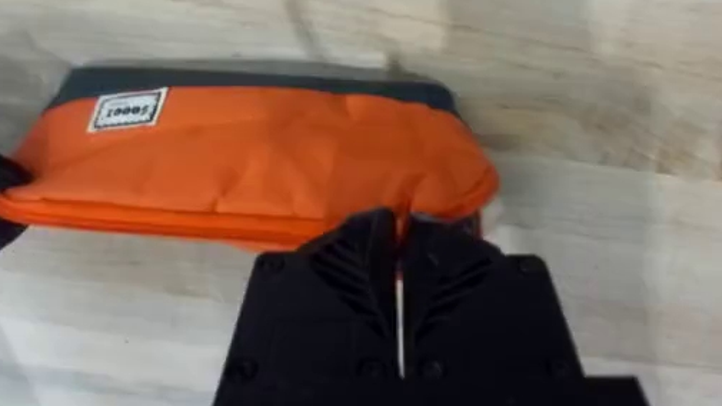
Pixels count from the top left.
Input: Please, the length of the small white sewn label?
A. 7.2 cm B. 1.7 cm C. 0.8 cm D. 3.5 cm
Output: D.
